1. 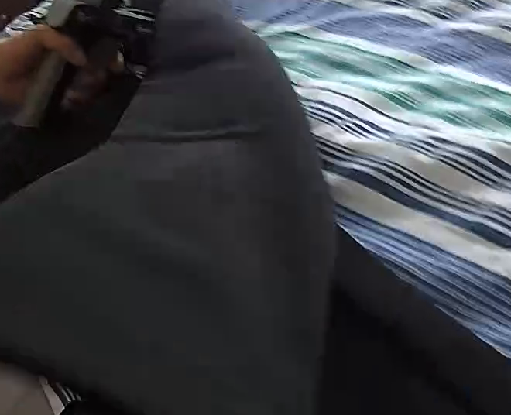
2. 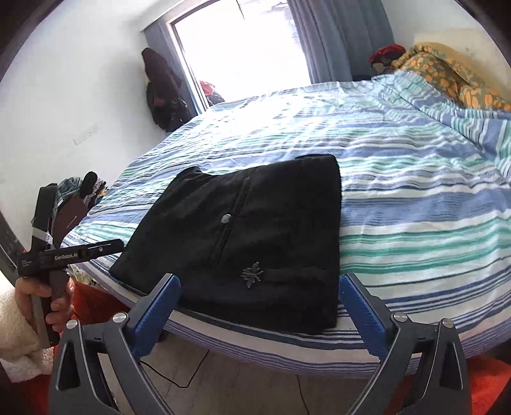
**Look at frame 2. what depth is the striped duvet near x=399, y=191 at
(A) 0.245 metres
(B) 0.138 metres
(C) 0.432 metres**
(A) 0.245 metres

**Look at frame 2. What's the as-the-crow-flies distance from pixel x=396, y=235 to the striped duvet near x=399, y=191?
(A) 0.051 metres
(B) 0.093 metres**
(B) 0.093 metres

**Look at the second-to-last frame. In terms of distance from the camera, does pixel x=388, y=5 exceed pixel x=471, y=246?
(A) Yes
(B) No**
(A) Yes

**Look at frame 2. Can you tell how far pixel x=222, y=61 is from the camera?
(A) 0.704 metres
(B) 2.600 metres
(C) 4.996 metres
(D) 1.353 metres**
(B) 2.600 metres

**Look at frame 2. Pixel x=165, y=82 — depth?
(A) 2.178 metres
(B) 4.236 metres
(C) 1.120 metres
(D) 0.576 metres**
(A) 2.178 metres

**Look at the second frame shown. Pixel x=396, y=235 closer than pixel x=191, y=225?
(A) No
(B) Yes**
(B) Yes

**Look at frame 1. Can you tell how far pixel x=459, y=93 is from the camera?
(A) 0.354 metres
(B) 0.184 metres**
(A) 0.354 metres

